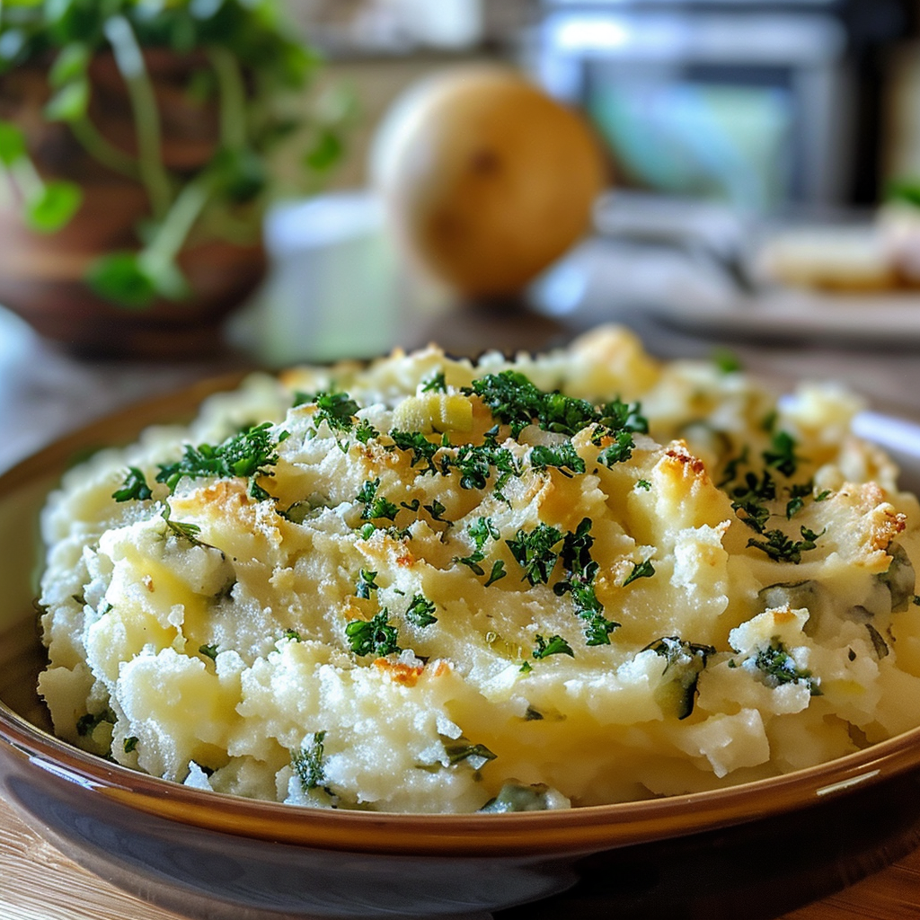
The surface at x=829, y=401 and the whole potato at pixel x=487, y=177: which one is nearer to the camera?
the surface at x=829, y=401
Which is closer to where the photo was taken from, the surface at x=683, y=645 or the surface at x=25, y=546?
the surface at x=683, y=645
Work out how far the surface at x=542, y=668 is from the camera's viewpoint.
approximately 9.6 inches
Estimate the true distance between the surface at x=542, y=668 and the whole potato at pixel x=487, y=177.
approximately 13.8 inches
